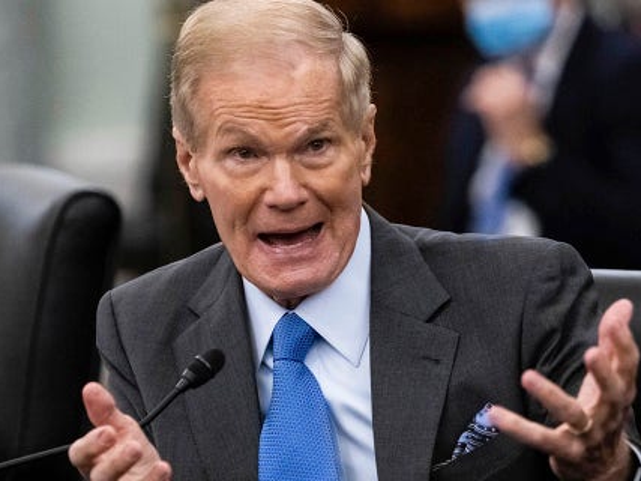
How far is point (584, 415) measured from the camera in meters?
4.25

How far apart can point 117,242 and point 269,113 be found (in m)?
1.69

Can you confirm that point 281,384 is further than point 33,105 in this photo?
No

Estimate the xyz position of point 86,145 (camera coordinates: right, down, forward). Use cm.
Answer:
(-115, -47, 2001)

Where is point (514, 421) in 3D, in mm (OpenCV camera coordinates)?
(200, 187, 4212)

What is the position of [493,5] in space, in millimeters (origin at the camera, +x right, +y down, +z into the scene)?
(462, -629, 10900)

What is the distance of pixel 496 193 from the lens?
1050 centimetres

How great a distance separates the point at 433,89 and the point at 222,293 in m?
10.5

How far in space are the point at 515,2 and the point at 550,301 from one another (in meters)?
5.99

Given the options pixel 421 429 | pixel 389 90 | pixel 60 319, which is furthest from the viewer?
pixel 389 90

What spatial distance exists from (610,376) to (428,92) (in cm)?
1142

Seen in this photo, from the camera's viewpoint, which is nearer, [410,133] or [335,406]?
[335,406]

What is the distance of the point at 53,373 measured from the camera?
6.24 metres

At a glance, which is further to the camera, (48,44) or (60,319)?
(48,44)

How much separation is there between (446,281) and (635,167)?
532 cm

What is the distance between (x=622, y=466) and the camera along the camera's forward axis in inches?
176

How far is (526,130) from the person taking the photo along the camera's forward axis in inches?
410

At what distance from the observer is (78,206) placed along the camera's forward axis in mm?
6280

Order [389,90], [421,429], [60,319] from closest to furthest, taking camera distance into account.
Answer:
1. [421,429]
2. [60,319]
3. [389,90]

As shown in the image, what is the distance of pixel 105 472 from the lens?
4.34 m

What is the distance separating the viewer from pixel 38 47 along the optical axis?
778 inches

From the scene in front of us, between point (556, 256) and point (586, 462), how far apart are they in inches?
23.5

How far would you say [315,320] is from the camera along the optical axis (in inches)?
197
